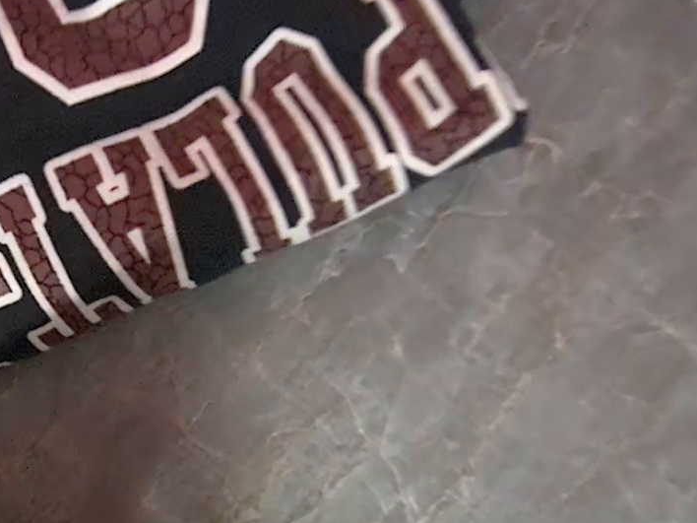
Along the camera's viewing axis, pixel (671, 367) is 20.7 cm out.
The camera is separated from pixel (501, 287) by 20.5 cm.
A string stretched from pixel (343, 53) to pixel (387, 414) would measure 9.0 cm.
In camera coordinates, pixel (350, 102) has a depth of 18.0 cm.
The z-distance from the camera to pixel (252, 300) is 19.6 cm.
Pixel (671, 367) and pixel (350, 102) sit about 10.6 cm from each other.
The distance between the lens and pixel (387, 414) is 19.6 cm.
Relative to the camera, pixel (487, 449) sits at a depth of 19.8 cm.
